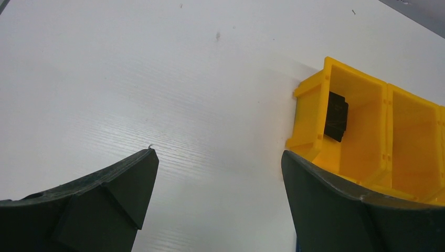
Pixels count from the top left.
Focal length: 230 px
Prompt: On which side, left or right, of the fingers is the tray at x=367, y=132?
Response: Pretty sure it's right.

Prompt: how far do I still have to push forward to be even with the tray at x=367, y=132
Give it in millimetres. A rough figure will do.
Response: Approximately 137 mm.

